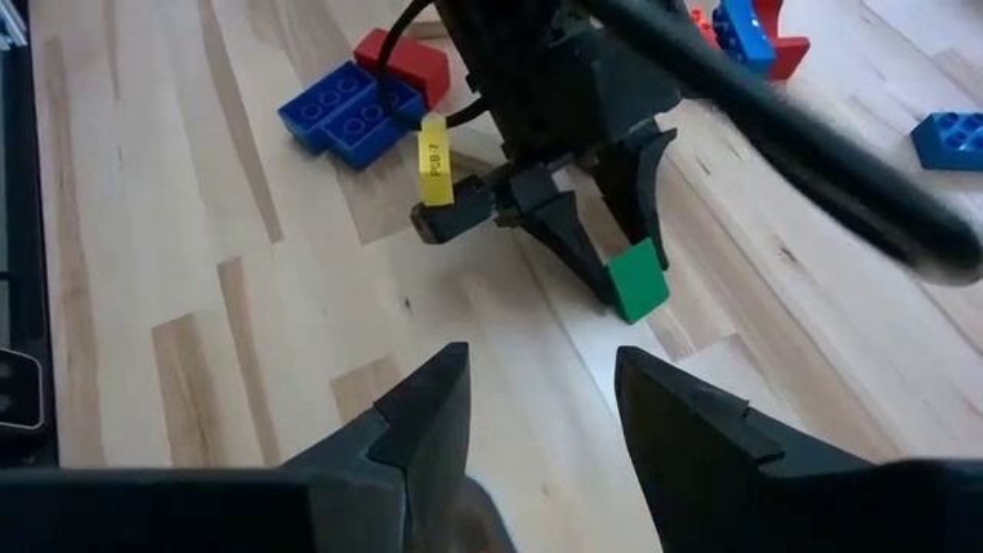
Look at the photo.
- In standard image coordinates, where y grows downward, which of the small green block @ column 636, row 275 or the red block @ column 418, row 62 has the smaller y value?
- The red block
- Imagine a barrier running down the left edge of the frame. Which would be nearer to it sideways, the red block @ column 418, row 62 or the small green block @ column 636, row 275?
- The red block
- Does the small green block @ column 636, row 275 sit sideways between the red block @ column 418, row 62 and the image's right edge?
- Yes
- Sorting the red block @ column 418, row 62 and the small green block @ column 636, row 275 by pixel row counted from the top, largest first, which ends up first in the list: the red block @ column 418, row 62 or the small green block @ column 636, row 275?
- The small green block
